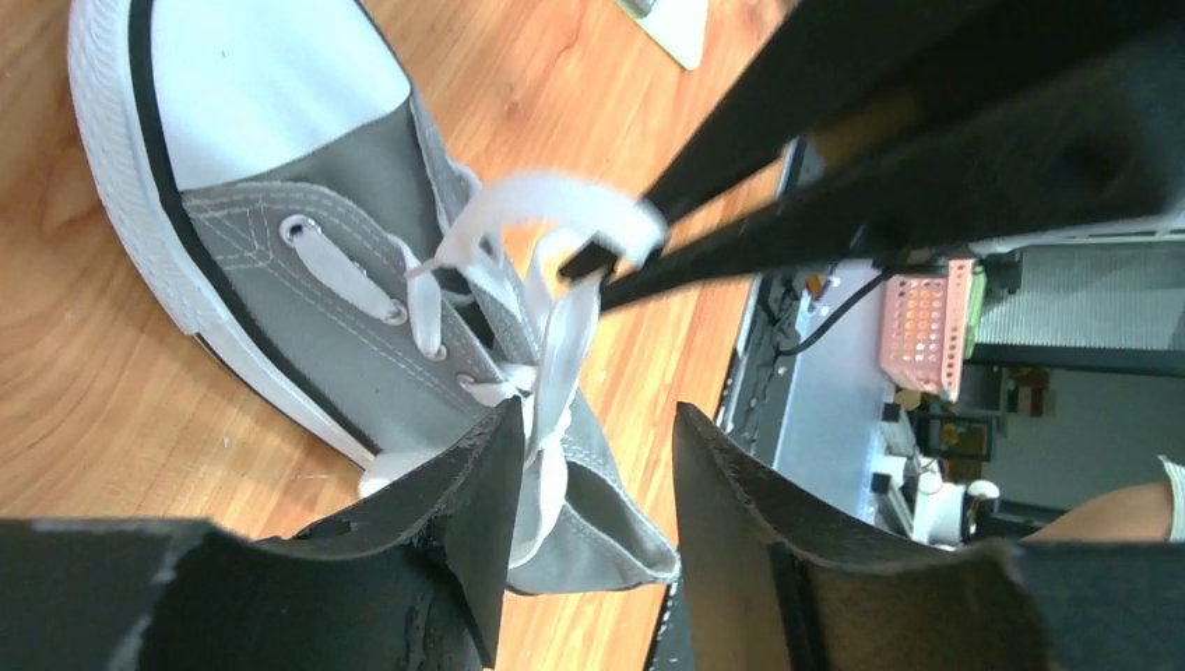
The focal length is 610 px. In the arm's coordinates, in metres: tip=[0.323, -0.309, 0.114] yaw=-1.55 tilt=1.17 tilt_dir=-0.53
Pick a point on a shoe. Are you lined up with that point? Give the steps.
Shoe: pixel (306, 222)
Where the gripper would land, going straight down: (436, 396)
Gap right in the picture ≈ -0.046 m
Gap up in the picture ≈ 0.045 m
Picture right, in the arm's axes = (cos(yaw), sin(yaw)) = (cos(-1.55), sin(-1.55)) = (0.021, -1.000)
Picture up, in the arm's axes = (-sin(yaw), cos(yaw)) = (1.000, 0.021)
Move = gap right * picture right + gap up * picture up = -0.046 * (0.021, -1.000) + 0.045 * (1.000, 0.021) = (0.044, 0.047) m
Target = tip + move = (0.323, -0.309) + (0.044, 0.047) = (0.367, -0.262) m
Distance to move = sqrt(0.044^2 + 0.047^2) = 0.064 m
Lined up (within 0.02 m)? 0.064 >= 0.02, so no
